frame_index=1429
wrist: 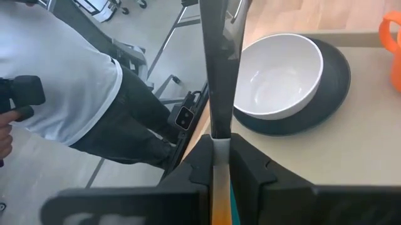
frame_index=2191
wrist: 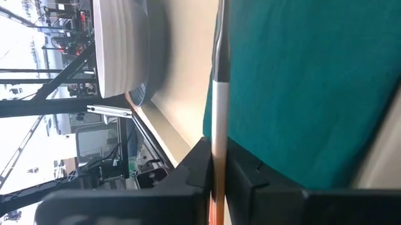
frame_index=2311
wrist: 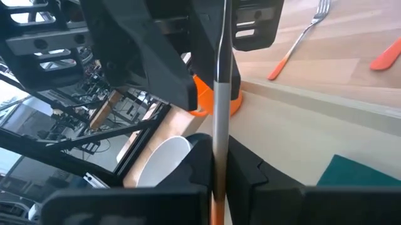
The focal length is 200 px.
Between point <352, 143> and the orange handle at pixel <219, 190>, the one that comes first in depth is the orange handle at pixel <219, 190>.
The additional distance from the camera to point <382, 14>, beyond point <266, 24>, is 13.5 cm.
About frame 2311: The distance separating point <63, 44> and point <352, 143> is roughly 29.2 cm.
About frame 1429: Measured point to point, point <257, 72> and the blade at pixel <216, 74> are 29.8 cm apart.
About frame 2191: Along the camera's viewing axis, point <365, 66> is 7.4 cm out.
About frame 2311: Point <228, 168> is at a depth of 8.4 cm.
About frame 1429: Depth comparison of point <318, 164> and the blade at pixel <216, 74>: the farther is point <318, 164>.
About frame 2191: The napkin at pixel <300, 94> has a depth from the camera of 9.8 cm.
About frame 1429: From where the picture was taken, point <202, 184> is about 5.8 cm away.
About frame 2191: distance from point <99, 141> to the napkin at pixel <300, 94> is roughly 238.0 cm
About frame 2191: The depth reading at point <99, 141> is 216.3 cm.
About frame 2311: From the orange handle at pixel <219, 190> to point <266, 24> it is 13.6 cm.
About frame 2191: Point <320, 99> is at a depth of 8.9 cm.
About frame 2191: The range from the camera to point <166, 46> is 27.4 cm.
